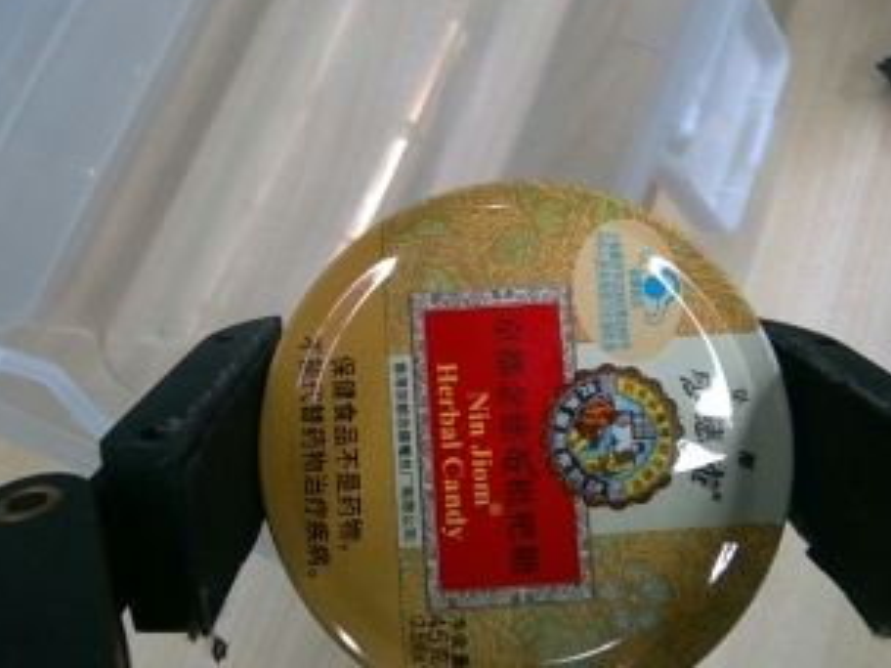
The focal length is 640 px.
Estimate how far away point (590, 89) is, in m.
0.272
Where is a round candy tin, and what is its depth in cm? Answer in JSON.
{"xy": [529, 455], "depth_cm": 7.9}
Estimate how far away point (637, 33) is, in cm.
27.6
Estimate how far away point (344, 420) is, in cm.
8.0
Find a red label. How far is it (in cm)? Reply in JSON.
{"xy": [505, 520], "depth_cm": 7.8}
